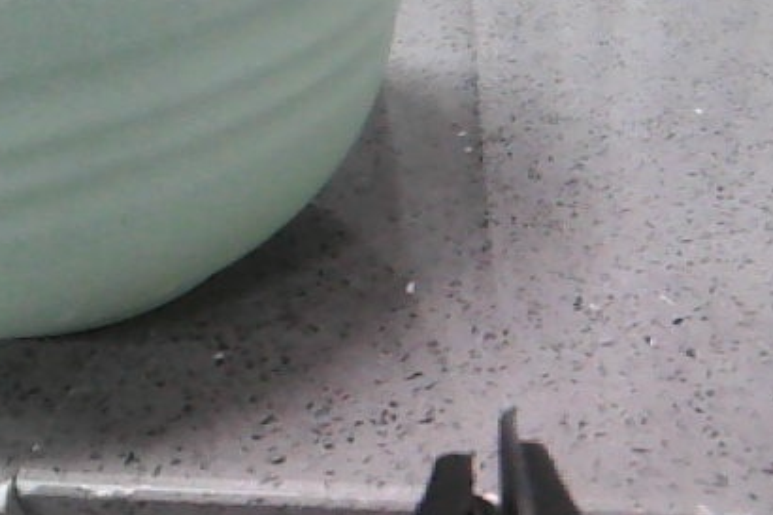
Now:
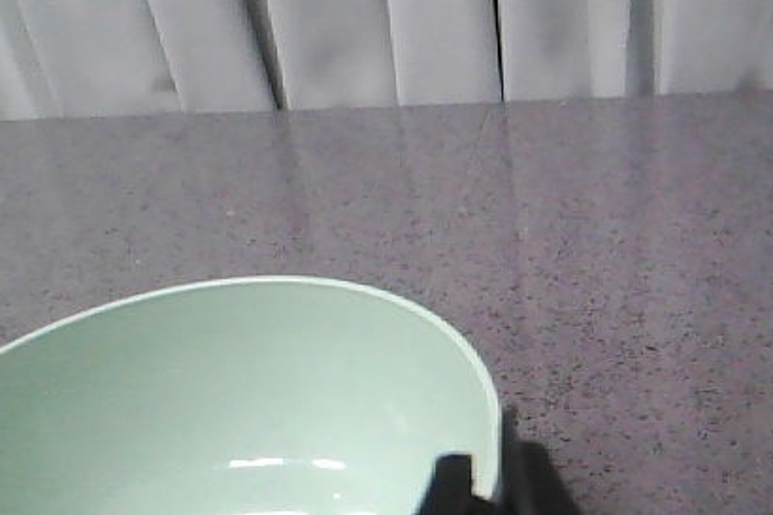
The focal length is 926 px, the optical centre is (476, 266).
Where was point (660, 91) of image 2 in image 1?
out of view
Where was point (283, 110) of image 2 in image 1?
out of view
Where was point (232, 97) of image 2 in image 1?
out of view
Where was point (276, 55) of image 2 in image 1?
out of view
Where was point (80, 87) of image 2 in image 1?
out of view
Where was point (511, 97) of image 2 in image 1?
out of view
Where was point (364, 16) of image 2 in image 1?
out of view
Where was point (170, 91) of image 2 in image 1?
out of view
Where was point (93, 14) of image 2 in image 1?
out of view
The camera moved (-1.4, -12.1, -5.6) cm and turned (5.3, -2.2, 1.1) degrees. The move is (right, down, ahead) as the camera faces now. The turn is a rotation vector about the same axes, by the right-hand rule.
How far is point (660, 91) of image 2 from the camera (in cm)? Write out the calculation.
Match in image 1: out of view, so can't triangulate
Depth ≈ 75.5 cm
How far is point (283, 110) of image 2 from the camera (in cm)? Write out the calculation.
Match in image 1: out of view, so can't triangulate
Depth ≈ 78.8 cm
